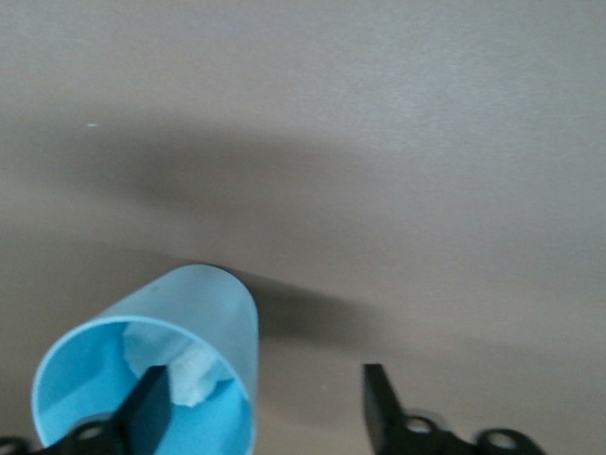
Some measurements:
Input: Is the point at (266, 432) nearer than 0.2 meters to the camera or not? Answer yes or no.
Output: No.
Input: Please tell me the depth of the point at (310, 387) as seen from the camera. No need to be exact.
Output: 23 centimeters.
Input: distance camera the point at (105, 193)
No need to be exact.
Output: 20 centimeters.
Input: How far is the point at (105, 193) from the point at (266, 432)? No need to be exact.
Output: 16 centimeters.
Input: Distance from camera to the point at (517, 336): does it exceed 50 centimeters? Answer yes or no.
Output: No.
